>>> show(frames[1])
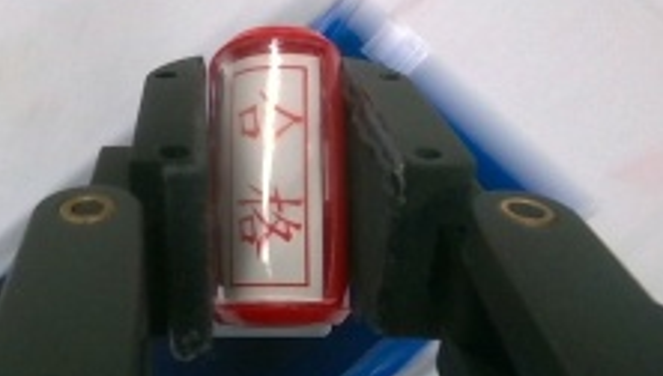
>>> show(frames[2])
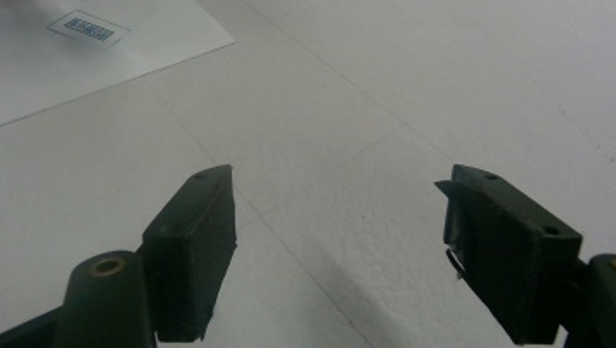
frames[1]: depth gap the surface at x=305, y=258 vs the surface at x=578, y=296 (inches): 1.2
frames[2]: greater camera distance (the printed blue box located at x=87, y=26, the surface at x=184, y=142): printed blue box located at x=87, y=26
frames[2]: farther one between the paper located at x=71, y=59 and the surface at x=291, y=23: surface at x=291, y=23
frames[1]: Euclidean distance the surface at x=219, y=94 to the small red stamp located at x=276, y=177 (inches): 0.7
